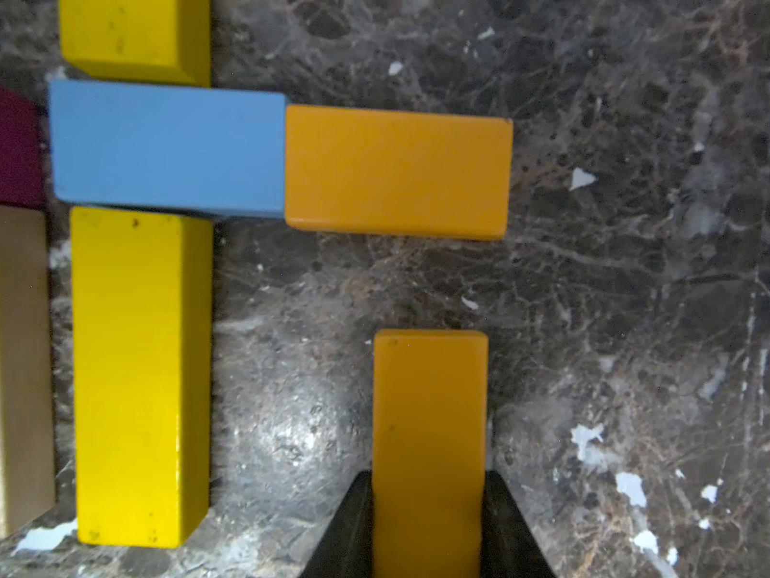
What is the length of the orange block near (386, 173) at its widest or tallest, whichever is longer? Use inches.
2.3 inches
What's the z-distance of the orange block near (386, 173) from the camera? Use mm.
87 millimeters
